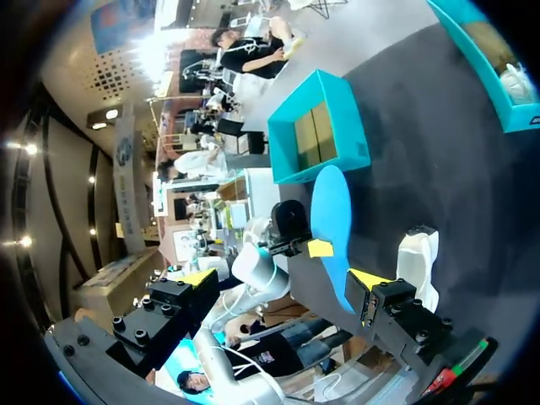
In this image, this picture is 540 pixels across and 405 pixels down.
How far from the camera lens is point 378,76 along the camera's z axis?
357 millimetres

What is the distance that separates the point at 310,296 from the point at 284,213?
0.639 m

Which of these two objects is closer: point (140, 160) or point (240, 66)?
point (240, 66)

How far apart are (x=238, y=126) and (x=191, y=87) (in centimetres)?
456.2

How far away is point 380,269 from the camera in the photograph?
45.4cm

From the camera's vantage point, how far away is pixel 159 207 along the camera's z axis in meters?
5.272

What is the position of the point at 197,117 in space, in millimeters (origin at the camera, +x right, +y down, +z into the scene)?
(-2713, -2893, 4729)

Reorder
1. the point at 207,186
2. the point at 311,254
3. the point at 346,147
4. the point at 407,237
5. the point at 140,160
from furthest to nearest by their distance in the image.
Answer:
the point at 140,160 → the point at 207,186 → the point at 346,147 → the point at 407,237 → the point at 311,254

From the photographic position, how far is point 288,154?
29.46 inches

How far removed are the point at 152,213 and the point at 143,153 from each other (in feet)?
7.547

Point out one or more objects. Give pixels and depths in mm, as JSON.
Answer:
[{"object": "insole", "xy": [332, 220], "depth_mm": 257}]

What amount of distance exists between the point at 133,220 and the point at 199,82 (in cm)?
522.4

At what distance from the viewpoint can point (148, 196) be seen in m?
5.146

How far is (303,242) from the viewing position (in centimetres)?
33.0

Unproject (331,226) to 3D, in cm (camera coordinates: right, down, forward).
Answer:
(7.4, 2.9, 25.9)

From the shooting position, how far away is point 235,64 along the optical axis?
1232mm

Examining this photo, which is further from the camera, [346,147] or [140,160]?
[140,160]

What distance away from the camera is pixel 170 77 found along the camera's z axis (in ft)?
11.867
